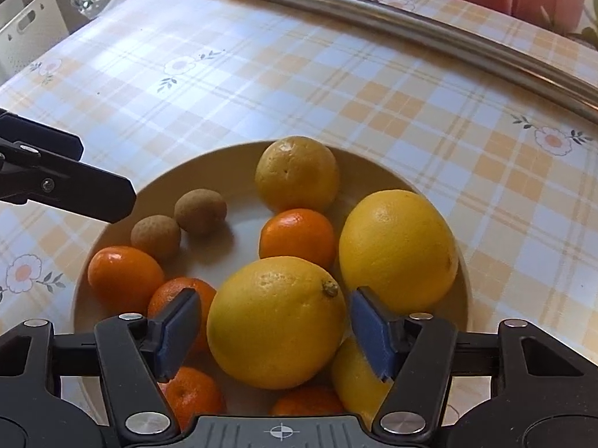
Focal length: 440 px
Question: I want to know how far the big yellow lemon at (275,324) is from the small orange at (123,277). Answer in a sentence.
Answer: The distance from the big yellow lemon at (275,324) to the small orange at (123,277) is 98 millimeters.

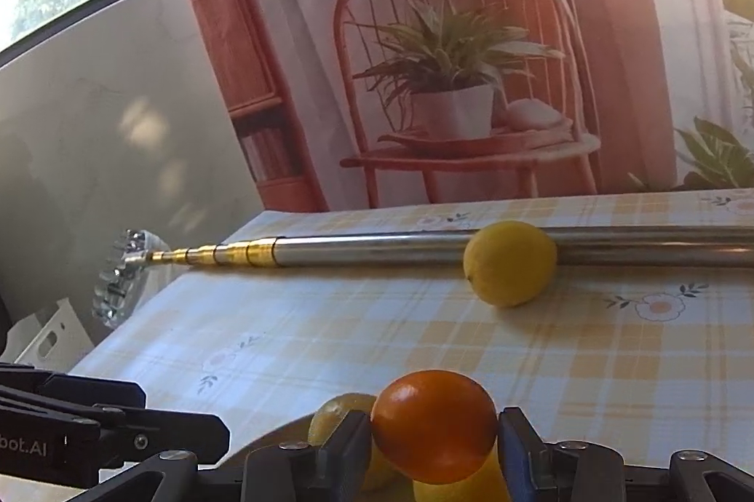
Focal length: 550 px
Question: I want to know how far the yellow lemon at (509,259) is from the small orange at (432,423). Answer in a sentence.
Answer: The distance from the yellow lemon at (509,259) to the small orange at (432,423) is 214 millimeters.

